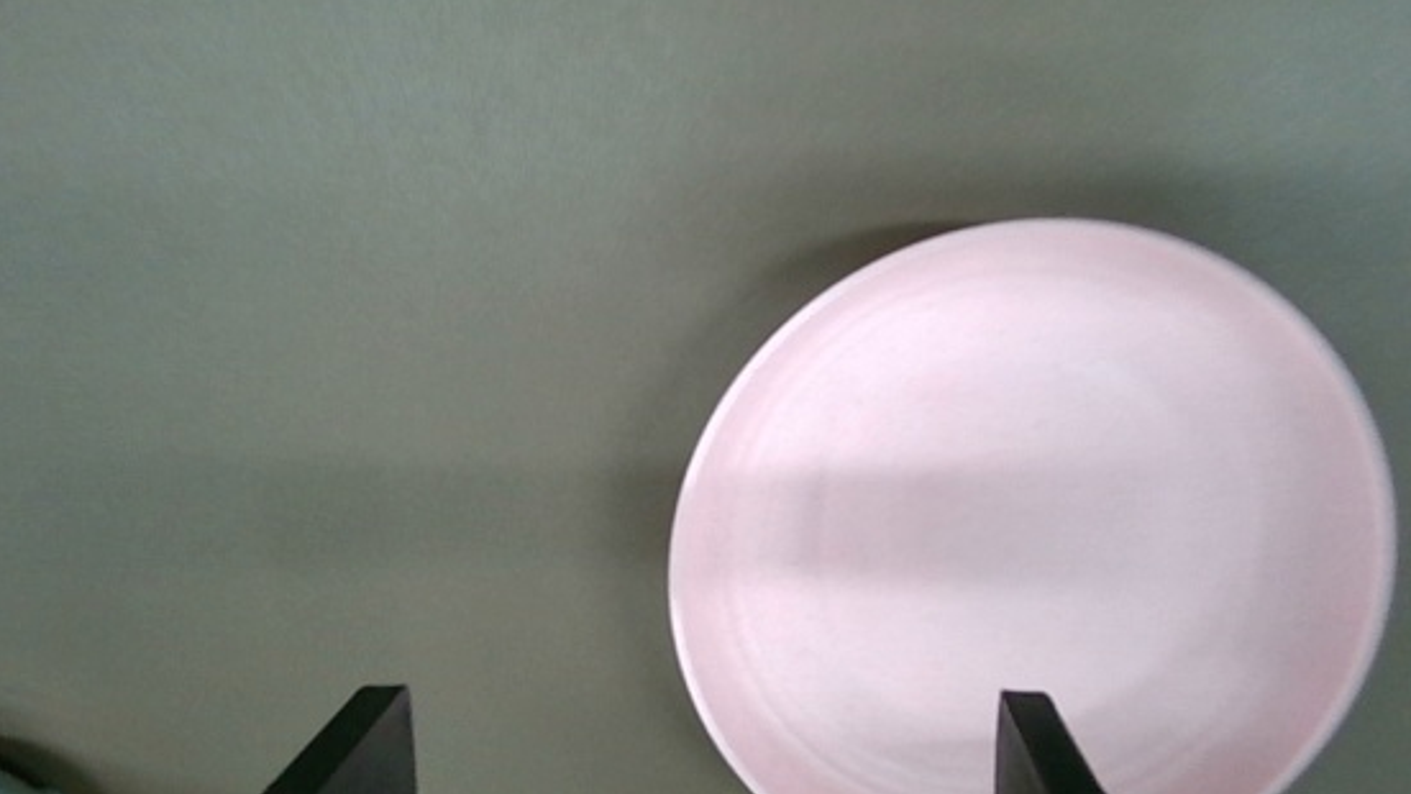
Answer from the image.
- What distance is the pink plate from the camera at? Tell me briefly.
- From where the picture was taken, the pink plate is about 29.9 cm away.
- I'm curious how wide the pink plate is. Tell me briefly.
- Side to side, the width of the pink plate is about 20.3 cm.
